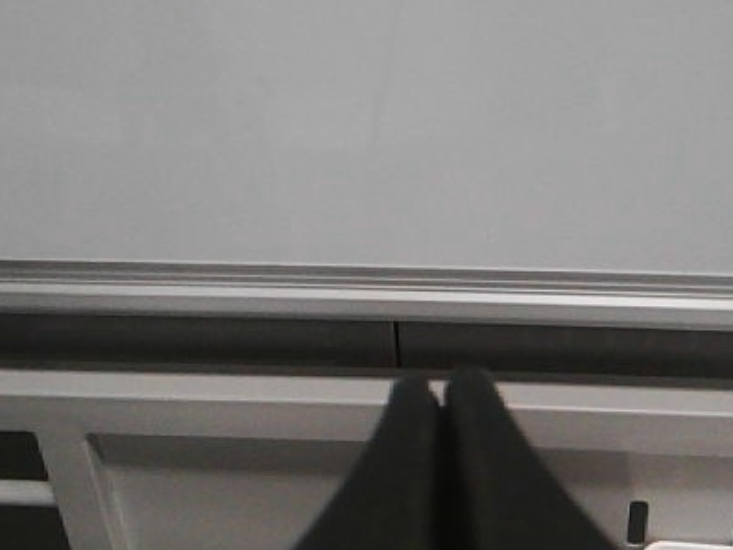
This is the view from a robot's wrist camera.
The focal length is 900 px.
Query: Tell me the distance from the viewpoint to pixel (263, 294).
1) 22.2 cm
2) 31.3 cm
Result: 2
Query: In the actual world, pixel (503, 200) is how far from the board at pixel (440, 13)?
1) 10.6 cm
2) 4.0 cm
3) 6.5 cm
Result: 3
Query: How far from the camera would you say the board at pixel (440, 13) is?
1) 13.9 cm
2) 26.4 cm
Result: 2
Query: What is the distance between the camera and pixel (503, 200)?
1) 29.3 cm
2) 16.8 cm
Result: 1
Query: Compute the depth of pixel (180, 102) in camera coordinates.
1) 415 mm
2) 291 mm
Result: 2
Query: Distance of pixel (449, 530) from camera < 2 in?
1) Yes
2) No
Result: 2
